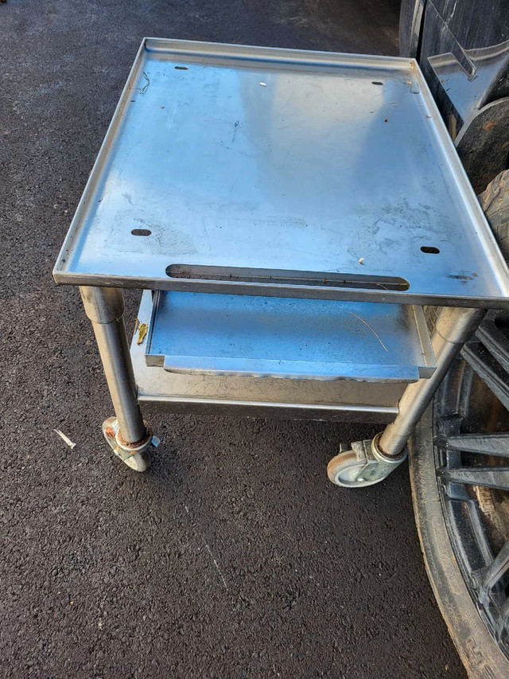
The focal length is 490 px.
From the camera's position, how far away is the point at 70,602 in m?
1.22

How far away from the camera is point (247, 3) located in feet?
12.5

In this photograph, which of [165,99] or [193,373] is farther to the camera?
[165,99]

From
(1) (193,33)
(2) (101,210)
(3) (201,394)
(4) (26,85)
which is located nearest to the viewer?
(2) (101,210)

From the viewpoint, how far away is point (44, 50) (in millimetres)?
3082

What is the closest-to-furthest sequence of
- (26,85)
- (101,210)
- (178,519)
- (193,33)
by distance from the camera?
(101,210)
(178,519)
(26,85)
(193,33)

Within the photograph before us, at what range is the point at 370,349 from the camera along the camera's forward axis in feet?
3.22

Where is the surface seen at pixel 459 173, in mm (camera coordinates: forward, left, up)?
(1084, -455, 368)

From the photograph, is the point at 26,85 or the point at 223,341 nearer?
the point at 223,341

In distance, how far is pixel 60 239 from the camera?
2062 millimetres

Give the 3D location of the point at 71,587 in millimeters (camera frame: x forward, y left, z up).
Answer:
(1240, 464, -631)

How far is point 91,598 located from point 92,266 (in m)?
0.89

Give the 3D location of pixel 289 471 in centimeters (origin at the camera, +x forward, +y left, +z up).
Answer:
(150, -11, -40)

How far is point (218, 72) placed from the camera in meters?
1.35

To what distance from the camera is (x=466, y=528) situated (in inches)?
48.7

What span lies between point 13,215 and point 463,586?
7.08ft

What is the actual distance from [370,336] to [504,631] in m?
0.72

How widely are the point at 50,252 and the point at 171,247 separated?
4.38ft

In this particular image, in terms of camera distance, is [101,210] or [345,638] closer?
[101,210]

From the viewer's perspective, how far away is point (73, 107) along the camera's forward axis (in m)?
2.71

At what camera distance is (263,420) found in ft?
5.33

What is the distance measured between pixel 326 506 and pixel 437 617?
1.27 ft

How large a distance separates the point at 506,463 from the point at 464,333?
0.48 m
